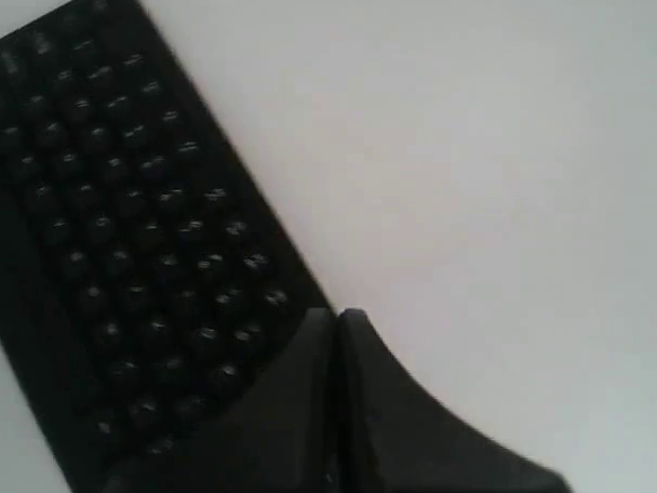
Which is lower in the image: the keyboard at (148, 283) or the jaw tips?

The jaw tips.

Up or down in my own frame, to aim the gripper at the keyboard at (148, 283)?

Down.

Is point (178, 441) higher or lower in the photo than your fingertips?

Lower.

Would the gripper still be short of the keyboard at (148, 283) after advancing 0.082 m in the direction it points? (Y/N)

Y.

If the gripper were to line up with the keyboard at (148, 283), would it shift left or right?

Left.

